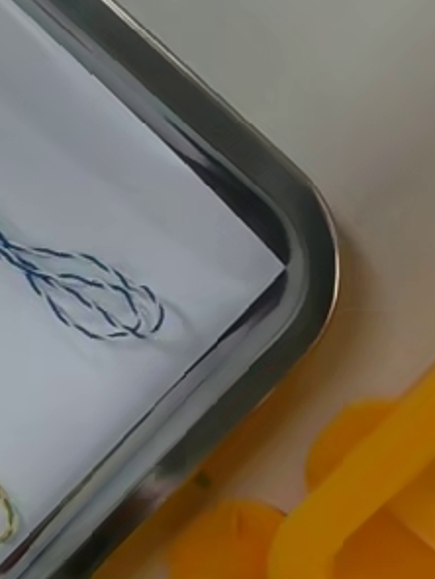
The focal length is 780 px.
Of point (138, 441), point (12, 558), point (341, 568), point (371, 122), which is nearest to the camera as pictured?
point (341, 568)

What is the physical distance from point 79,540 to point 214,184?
126 mm

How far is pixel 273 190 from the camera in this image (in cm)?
23.4

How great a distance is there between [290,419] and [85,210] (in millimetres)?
98

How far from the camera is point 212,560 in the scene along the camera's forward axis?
0.858ft

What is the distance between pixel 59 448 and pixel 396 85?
6.62 inches

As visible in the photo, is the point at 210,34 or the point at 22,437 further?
the point at 22,437

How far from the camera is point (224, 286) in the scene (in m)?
0.26

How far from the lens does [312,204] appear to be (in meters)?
0.23

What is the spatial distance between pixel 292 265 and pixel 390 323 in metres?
0.04

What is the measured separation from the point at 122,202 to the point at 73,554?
118 millimetres

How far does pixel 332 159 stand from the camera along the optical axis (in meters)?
0.24

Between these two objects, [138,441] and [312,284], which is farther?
[138,441]

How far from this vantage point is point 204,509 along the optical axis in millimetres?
276

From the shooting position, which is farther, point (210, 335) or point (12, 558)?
point (12, 558)

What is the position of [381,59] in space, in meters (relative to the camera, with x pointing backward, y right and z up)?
(-0.237, 0.051, 0.071)

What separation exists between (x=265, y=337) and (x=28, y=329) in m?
0.08

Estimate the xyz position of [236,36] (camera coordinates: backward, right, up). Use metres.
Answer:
(-0.243, 0.006, 0.079)

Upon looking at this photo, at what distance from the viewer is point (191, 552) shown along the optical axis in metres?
0.27

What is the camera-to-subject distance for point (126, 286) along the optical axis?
26.2cm

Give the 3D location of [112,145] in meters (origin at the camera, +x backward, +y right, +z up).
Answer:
(-0.254, -0.033, 0.046)

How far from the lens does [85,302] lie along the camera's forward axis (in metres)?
0.27

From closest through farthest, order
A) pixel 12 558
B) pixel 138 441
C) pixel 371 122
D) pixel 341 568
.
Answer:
pixel 341 568 < pixel 371 122 < pixel 138 441 < pixel 12 558
